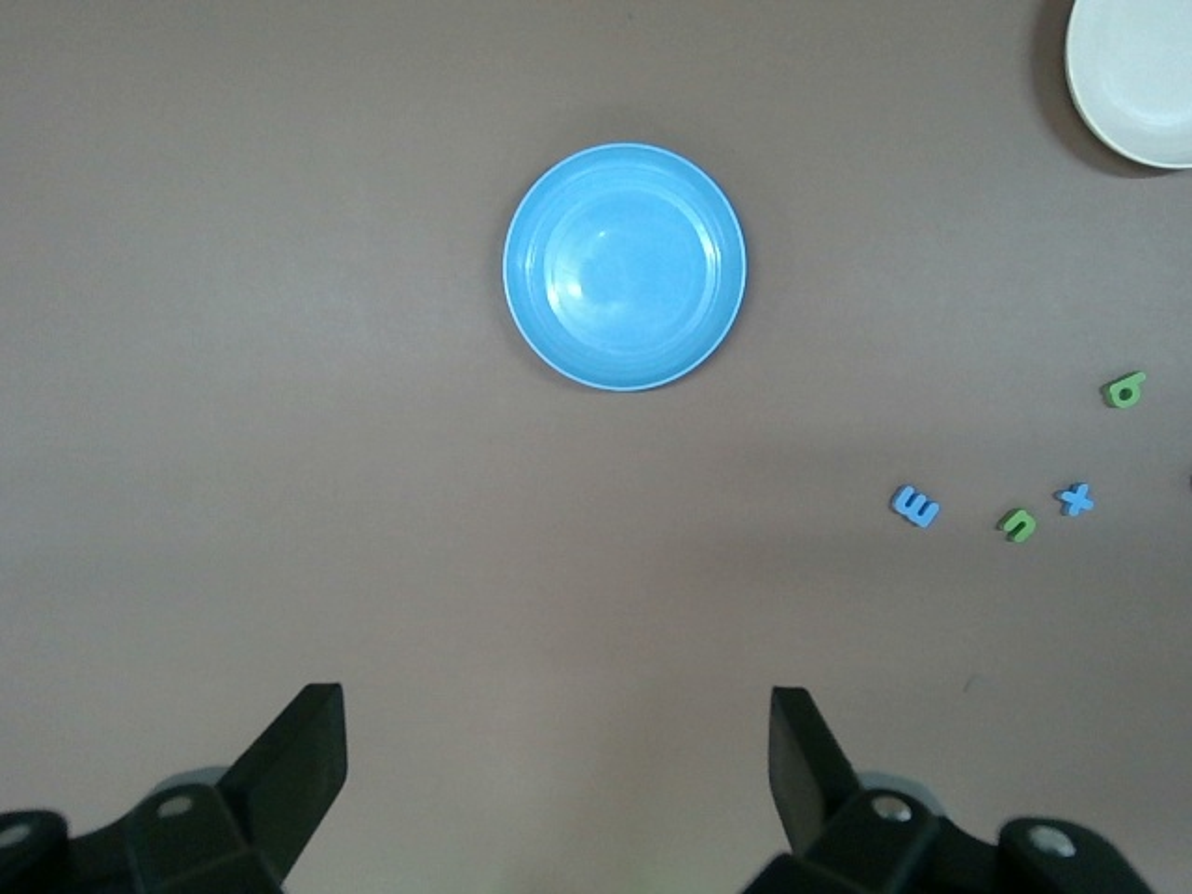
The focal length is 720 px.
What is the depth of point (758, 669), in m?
0.660
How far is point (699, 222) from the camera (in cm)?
59.8
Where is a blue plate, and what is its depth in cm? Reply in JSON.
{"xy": [626, 243], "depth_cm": 60.7}
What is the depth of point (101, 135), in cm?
60.5
